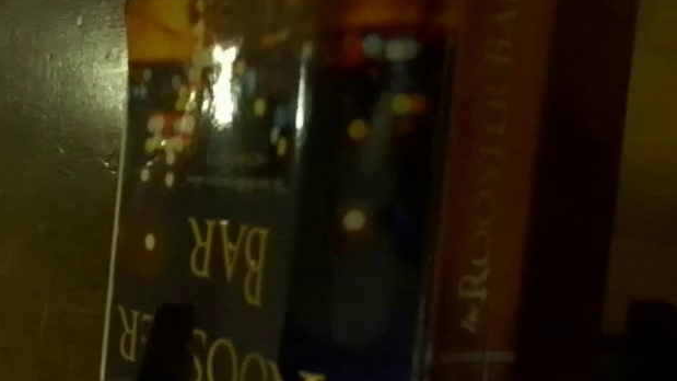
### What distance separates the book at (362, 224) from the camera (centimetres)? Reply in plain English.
In this image, the depth of the book at (362, 224) is roughly 15.0 centimetres.

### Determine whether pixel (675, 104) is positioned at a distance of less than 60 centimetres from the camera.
no

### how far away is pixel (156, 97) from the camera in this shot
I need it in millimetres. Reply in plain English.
From the lens, pixel (156, 97) is about 204 millimetres away.

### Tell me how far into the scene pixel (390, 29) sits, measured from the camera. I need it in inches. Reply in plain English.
In this image, the depth of pixel (390, 29) is roughly 5.9 inches.

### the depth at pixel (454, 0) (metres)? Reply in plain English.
Pixel (454, 0) sits 0.148 metres from the camera.

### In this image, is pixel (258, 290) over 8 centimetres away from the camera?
yes

